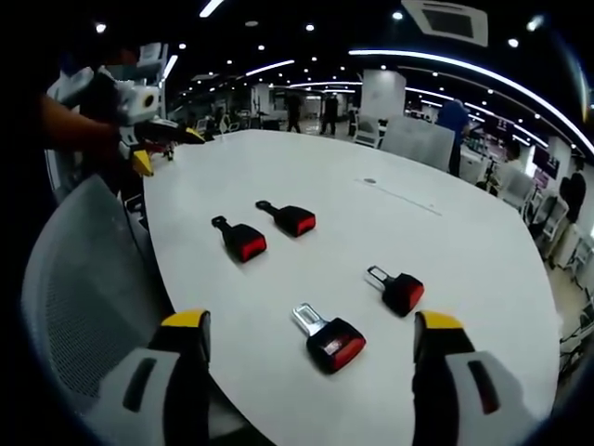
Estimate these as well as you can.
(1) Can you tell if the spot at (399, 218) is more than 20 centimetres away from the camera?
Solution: yes
